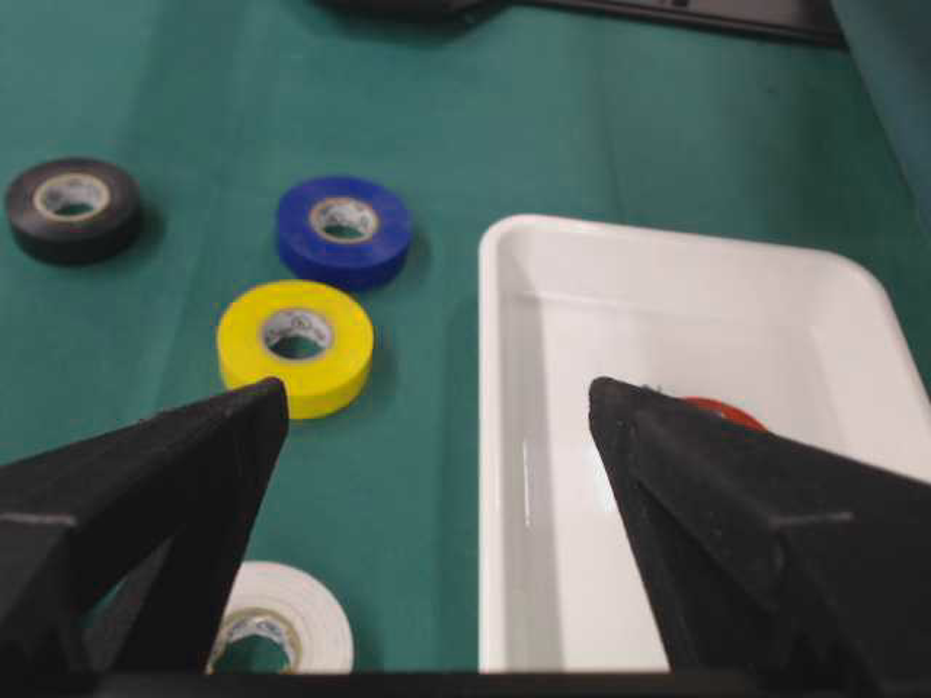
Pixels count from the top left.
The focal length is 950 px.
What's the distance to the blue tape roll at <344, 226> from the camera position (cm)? 52 cm
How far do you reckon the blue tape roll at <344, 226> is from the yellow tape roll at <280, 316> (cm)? 9 cm
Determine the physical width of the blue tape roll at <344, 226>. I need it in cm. 7 cm
